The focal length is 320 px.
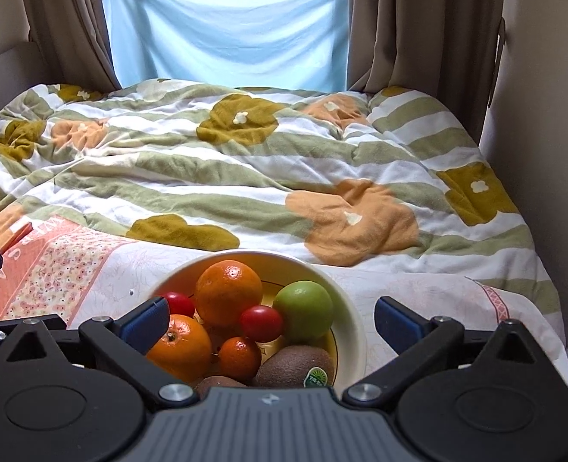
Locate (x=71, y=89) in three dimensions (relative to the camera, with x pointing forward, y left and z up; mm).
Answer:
(1143, 976, 655)

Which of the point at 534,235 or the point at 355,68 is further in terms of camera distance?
the point at 355,68

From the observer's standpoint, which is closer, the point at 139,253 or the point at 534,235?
the point at 139,253

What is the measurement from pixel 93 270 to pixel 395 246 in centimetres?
52.7

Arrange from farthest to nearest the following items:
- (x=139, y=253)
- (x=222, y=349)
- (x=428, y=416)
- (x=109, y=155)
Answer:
(x=109, y=155), (x=139, y=253), (x=222, y=349), (x=428, y=416)

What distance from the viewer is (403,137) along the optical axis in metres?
0.918

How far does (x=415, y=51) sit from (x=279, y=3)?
61.6 cm

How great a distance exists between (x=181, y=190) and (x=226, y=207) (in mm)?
145

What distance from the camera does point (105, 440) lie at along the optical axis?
0.127ft

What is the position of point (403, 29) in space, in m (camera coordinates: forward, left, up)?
(0.866, -0.408, 0.665)

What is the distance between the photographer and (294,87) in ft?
4.424

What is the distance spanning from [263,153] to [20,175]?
2.597ft

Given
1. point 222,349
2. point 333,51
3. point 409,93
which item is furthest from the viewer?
point 333,51

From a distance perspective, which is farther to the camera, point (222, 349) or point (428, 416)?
point (222, 349)

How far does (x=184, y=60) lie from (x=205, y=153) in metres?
0.817

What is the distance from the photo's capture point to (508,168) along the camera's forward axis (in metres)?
0.948

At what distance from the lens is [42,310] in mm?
280

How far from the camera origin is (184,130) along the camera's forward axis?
0.901 m

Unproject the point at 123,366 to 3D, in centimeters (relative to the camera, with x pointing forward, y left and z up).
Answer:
(6.3, 3.7, -3.2)

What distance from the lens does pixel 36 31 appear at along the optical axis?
39.58 inches

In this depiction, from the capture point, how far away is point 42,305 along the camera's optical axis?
28.5cm

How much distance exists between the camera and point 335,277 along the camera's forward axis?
34.5 cm

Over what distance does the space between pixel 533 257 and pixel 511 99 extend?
2.394 feet
